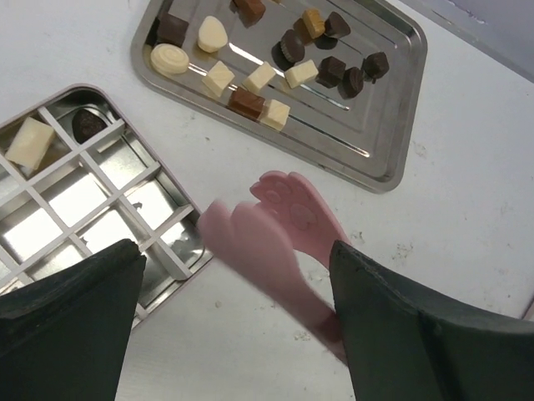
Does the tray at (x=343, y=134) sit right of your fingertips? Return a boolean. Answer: True
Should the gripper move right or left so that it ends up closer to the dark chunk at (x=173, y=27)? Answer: Left
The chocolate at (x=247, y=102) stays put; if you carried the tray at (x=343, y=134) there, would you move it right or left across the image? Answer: Left
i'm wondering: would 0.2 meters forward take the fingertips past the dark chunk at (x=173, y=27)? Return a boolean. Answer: False
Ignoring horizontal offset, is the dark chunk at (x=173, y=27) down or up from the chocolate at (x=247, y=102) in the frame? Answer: Up
